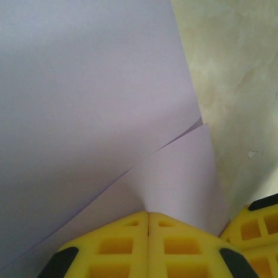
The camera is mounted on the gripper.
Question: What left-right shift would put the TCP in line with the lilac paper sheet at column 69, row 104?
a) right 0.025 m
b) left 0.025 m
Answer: b

